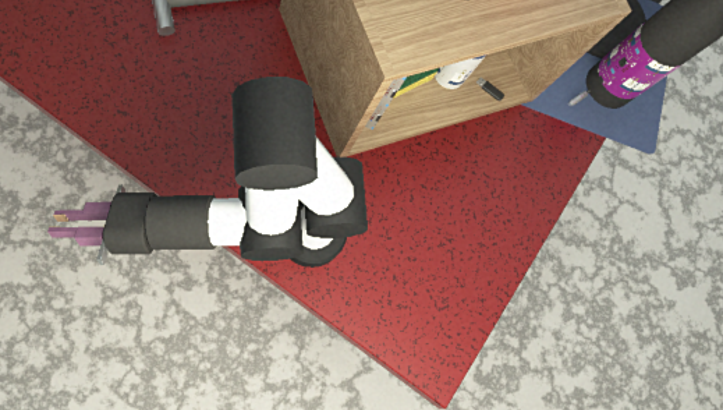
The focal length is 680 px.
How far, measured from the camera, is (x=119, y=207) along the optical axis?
0.831 metres

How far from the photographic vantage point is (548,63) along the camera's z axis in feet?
3.571

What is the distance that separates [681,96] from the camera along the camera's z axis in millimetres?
2109

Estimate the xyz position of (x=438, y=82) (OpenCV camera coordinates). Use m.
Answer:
(0.126, -0.202, 1.131)

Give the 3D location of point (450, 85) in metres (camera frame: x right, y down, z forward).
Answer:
(0.145, -0.194, 1.117)

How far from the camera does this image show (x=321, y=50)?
987 millimetres

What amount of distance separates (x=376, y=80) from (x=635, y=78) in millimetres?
512

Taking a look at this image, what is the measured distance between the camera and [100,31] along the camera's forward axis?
103.6 centimetres

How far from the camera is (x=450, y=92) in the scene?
1.132 m

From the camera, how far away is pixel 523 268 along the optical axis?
42.85 inches

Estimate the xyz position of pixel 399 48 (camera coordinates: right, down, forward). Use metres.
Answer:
(0.045, -0.189, 0.822)

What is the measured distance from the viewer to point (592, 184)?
194.9cm

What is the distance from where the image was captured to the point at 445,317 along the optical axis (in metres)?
1.036

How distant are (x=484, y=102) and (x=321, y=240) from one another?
39.7 cm

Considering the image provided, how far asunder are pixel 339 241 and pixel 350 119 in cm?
17.9
